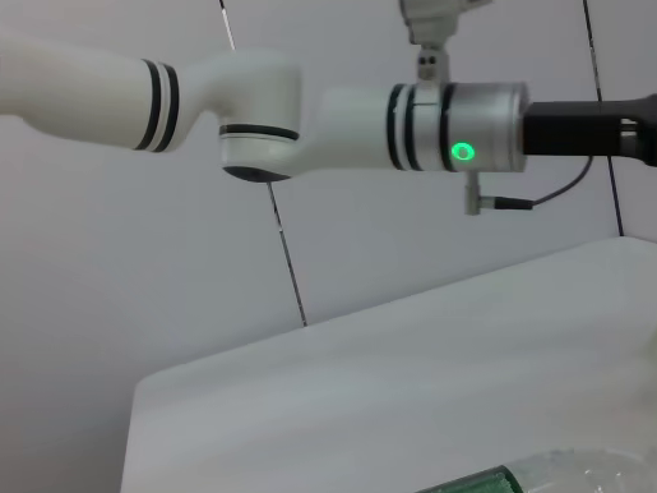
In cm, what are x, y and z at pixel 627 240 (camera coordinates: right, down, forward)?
(36.0, -0.7, 92.5)

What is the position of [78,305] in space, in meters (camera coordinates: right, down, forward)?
(-0.272, 0.065, 0.859)

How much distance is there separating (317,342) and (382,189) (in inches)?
7.75

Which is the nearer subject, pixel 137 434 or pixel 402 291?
pixel 137 434

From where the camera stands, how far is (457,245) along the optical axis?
922 mm

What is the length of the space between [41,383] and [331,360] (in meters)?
0.334

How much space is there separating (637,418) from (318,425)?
0.243 metres

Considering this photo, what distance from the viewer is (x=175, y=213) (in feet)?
2.825

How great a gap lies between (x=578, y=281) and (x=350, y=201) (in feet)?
0.882

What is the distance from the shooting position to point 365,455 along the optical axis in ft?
1.824

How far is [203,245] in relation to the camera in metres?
0.873

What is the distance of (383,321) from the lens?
0.845 metres

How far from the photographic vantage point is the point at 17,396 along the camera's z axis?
86.5 cm

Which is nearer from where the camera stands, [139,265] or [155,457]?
[155,457]

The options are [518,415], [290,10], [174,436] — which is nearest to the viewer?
[518,415]

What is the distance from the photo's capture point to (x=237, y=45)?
83.5 cm

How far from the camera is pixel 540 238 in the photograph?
935 millimetres

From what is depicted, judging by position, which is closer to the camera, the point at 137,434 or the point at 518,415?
the point at 518,415

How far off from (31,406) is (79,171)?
0.868 feet

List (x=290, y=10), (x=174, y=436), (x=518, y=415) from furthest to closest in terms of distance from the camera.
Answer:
(x=290, y=10) → (x=174, y=436) → (x=518, y=415)

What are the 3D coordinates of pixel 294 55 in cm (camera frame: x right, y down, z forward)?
(-3.7, -20.9, 84.7)

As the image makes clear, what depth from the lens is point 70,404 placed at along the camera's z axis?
876mm

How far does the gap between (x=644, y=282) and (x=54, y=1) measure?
657 millimetres
